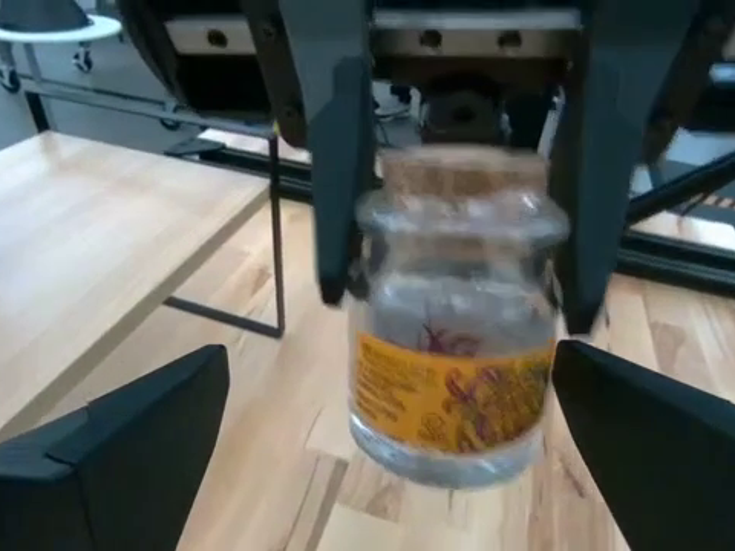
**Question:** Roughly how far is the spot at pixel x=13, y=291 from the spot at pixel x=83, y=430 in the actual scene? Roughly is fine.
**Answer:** Around 21 cm.

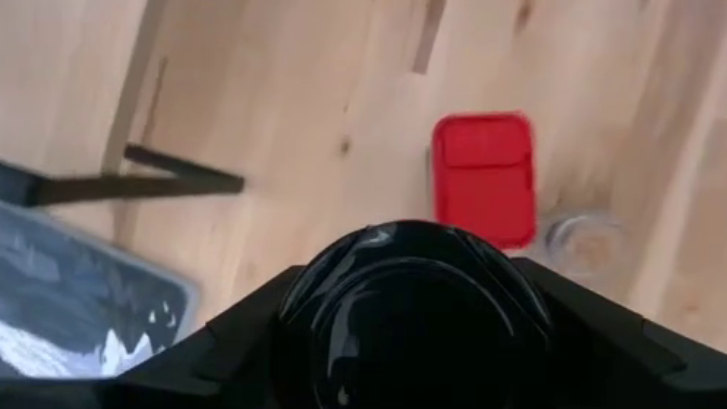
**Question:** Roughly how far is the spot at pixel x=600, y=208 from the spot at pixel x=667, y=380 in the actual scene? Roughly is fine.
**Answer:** Around 27 cm.

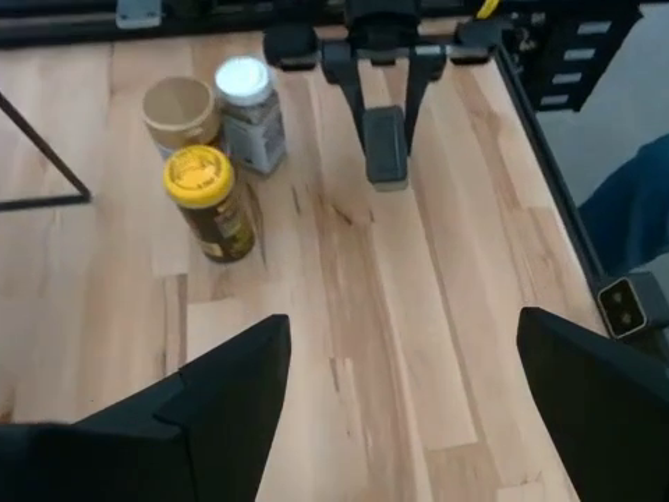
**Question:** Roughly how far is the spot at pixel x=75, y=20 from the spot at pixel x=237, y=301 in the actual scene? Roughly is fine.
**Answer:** Around 41 cm.

